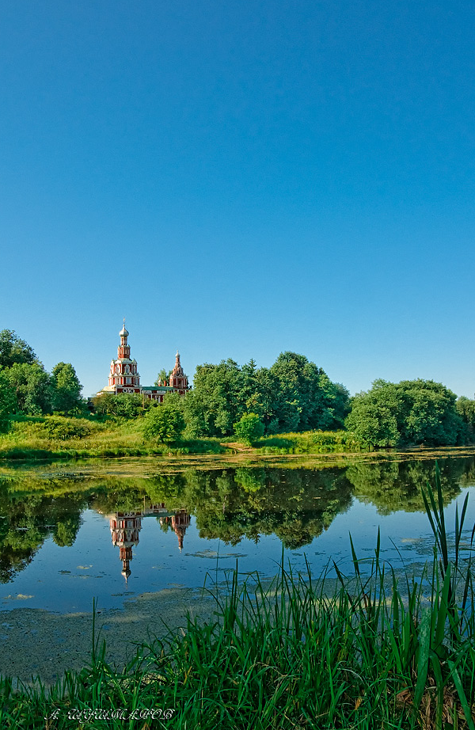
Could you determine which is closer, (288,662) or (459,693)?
(459,693)

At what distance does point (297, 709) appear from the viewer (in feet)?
8.81

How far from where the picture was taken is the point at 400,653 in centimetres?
266

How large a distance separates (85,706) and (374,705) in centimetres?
150

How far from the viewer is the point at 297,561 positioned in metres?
7.01

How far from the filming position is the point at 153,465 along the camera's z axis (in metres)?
21.8

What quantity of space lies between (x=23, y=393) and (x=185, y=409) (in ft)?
65.7

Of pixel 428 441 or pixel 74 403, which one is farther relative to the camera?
pixel 74 403

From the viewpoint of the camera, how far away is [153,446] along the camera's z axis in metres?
29.0

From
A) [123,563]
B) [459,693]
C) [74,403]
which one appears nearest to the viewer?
[459,693]

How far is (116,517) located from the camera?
1060cm

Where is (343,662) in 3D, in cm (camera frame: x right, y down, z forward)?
(58, 163, 286)

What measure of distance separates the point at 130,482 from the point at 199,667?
44.5ft

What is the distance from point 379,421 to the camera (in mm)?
34839

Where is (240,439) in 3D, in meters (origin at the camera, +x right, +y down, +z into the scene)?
(0.19, 4.99, 35.10)

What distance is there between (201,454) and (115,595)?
2391 centimetres

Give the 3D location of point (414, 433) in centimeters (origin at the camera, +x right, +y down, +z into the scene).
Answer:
(1311, 513, 3893)

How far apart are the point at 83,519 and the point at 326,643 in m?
8.52

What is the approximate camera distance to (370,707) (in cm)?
258

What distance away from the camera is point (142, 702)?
8.98 feet

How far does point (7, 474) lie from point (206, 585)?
14.4 metres

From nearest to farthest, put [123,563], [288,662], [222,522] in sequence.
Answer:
[288,662]
[123,563]
[222,522]
